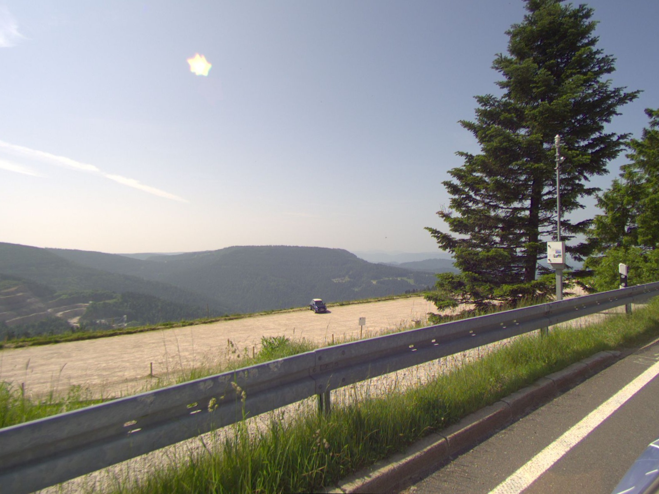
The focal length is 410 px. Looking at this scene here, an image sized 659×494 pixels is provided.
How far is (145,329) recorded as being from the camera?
44467 mm

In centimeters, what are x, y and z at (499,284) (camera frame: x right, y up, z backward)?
(590, -124, -1408)

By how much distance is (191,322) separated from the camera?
4736 cm

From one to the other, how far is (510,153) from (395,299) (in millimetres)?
50747

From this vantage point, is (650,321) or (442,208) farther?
(442,208)

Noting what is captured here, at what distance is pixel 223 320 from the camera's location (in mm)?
49111

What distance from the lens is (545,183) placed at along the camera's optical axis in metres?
16.1

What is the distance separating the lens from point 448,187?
1561cm

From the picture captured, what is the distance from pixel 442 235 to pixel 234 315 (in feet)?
129

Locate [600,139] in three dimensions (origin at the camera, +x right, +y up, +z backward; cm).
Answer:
(944, 360, -1409)

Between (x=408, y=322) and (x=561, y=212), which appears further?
(x=408, y=322)

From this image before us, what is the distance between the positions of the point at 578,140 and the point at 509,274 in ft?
19.3

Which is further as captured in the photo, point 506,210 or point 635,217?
point 635,217

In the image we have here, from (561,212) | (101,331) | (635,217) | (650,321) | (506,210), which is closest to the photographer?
(650,321)

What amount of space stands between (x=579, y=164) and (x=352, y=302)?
154 ft

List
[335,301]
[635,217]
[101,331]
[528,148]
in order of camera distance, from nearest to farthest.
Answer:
1. [528,148]
2. [635,217]
3. [101,331]
4. [335,301]

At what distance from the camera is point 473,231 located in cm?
1623

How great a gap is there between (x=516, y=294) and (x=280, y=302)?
139ft

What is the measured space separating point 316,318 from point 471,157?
36.7 metres

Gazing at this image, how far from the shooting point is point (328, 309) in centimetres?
5581

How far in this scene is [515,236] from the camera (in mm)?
18063

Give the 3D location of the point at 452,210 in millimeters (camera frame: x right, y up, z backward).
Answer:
(4936, 1391, -16238)

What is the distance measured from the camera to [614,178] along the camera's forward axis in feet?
76.1
